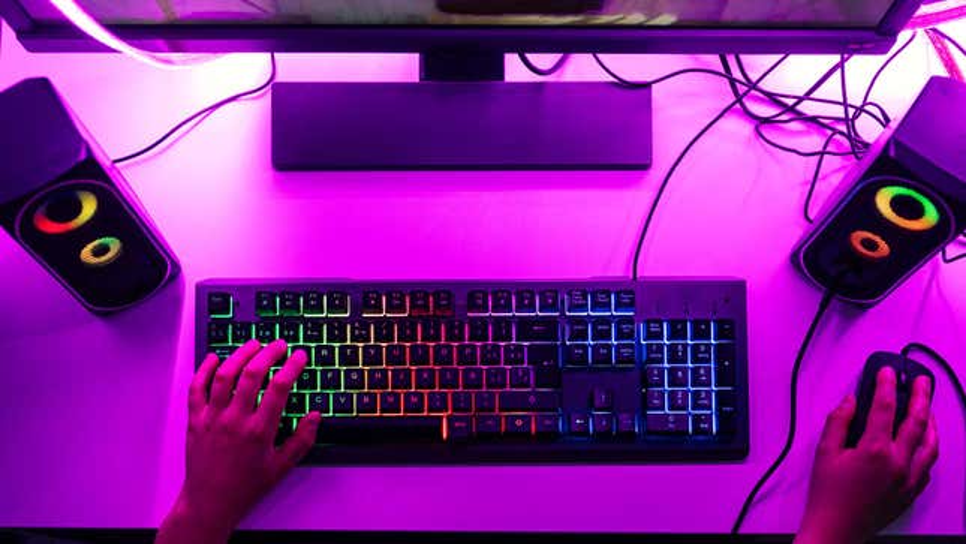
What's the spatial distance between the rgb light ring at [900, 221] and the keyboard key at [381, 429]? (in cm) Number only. 43.0
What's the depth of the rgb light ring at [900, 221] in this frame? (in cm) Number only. 76.1
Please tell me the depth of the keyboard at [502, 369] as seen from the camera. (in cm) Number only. 81.2
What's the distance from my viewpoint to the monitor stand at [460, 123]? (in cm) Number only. 84.3
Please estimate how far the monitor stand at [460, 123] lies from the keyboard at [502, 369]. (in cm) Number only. 20.6
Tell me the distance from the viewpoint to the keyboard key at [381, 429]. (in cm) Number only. 81.2
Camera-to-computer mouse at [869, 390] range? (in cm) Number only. 81.1
